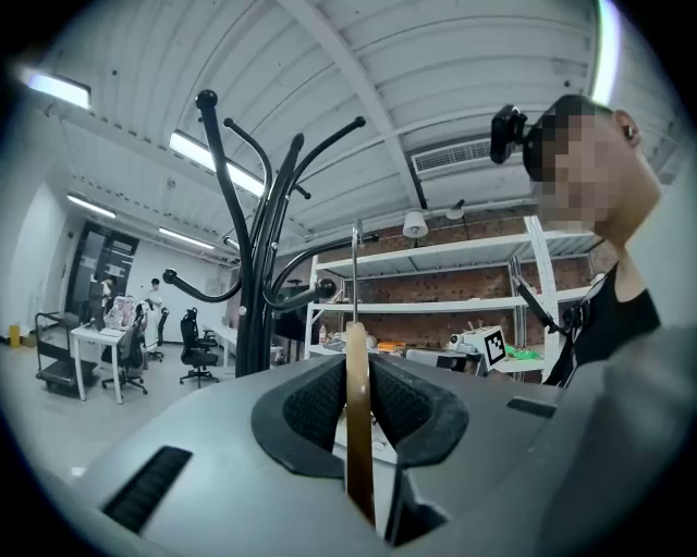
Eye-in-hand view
From where the picture was taken, the spot at pixel (229,326) is about three hundred ninety-eight centimetres away.
Of the spot at pixel (331,210) and the rack at (256,305), the one in front from the camera's view is the rack at (256,305).
As the crow flies, the spot at pixel (401,171) to the rack at (256,305) is one hundred seventy-two centimetres.
When the spot at pixel (249,177) and the spot at pixel (339,259) are compared by distance to the camera, the closer is the spot at pixel (249,177).
From where the picture was taken, the spot at pixel (401,171) is about one hundred forty centimetres away.
